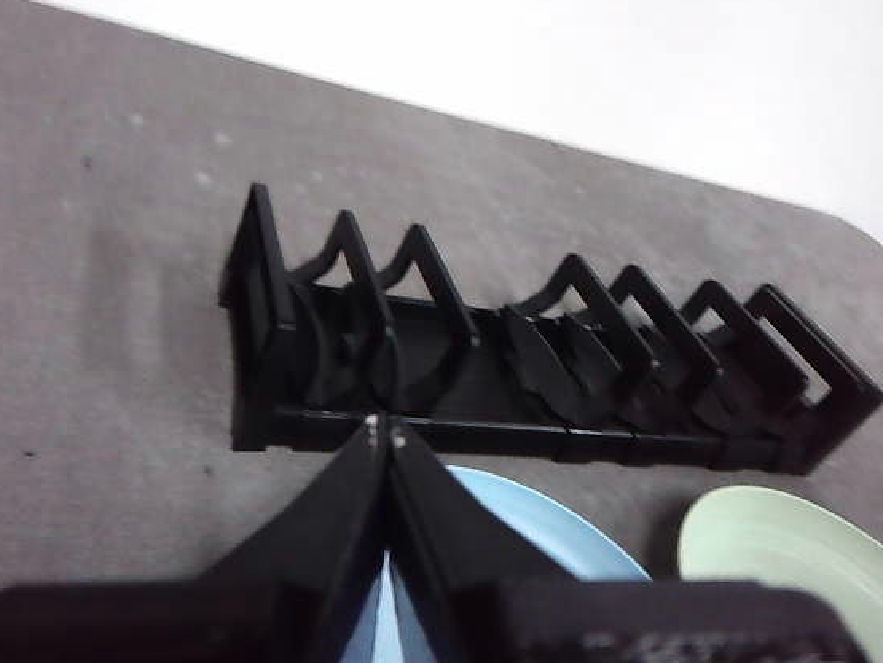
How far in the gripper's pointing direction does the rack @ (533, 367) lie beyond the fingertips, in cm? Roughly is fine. 30 cm
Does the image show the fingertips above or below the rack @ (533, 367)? below
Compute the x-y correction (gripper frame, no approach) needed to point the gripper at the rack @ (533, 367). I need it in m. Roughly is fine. right: 0.09 m and down: 0.13 m
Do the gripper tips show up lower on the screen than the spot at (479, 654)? no
